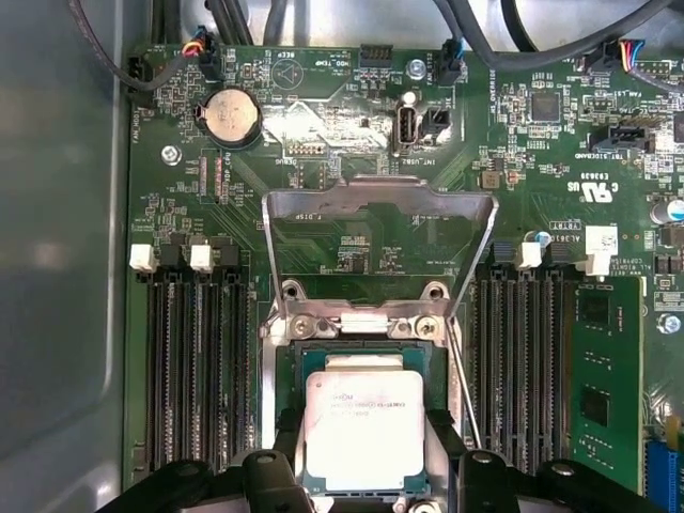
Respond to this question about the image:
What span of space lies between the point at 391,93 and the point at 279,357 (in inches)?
4.36

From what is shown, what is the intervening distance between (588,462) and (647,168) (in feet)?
0.378

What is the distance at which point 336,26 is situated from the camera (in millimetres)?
180

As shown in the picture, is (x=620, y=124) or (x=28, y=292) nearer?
(x=28, y=292)

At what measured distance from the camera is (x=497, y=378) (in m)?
0.161

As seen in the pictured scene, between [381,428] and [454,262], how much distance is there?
0.221 feet

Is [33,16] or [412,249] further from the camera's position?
[412,249]

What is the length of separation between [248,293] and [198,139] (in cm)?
6.3

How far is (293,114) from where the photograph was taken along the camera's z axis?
16.4cm

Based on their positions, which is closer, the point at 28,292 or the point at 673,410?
the point at 28,292

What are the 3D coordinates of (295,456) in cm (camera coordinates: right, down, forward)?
(-1.3, 5.7, 12.3)

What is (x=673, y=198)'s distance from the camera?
0.165 metres

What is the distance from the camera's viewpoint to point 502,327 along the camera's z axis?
162 millimetres

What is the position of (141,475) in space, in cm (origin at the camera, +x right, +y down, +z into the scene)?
(-7.4, 8.0, 15.7)

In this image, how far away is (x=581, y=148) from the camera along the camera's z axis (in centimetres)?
16.7

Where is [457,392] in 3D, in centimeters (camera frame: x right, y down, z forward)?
(4.5, 5.0, 16.1)

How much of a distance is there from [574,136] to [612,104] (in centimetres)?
2.1

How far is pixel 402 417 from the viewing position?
0.152 m

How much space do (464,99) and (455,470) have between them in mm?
132

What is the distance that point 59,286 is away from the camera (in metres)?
0.126

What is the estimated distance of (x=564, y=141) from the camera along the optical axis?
0.167 m
